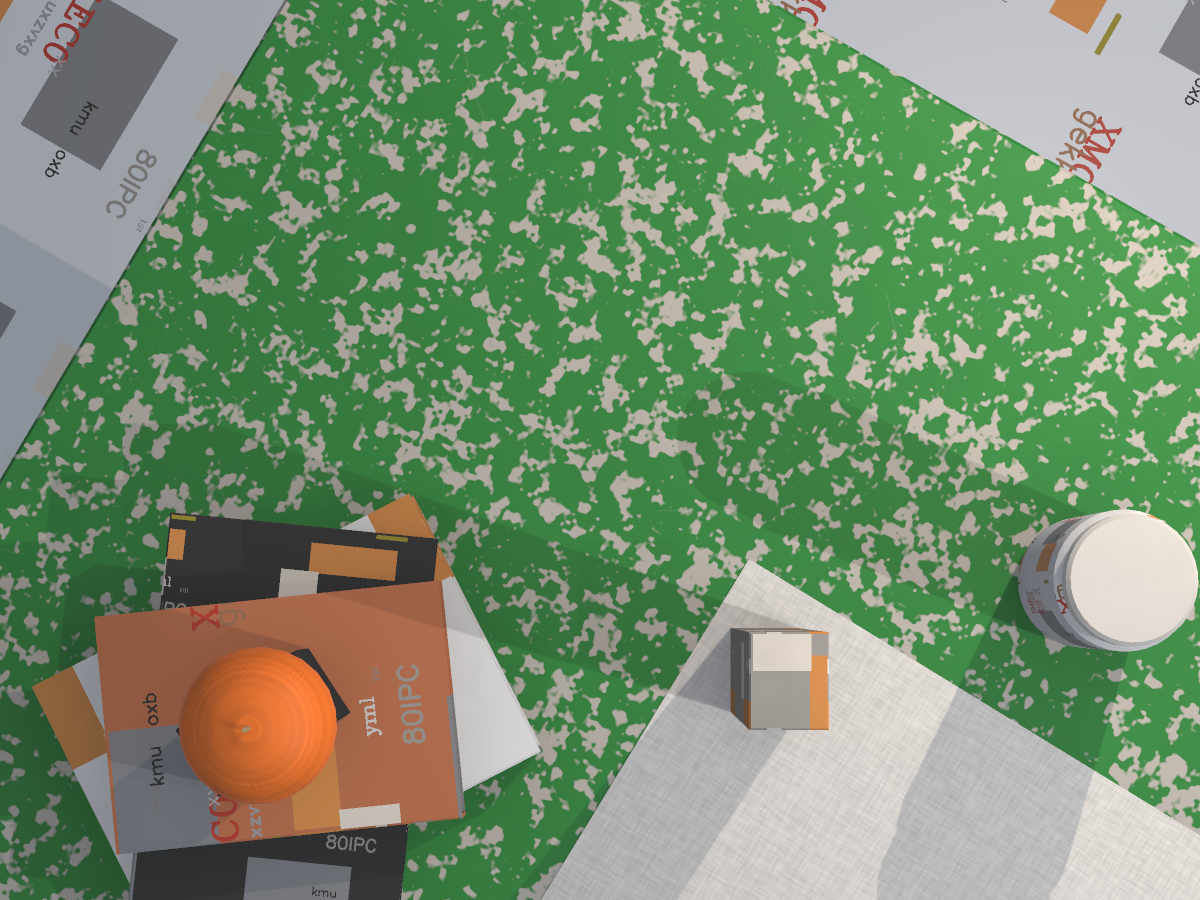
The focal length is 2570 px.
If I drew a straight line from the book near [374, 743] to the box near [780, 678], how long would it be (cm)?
24
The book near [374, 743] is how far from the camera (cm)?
128
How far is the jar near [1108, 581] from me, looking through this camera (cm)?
122
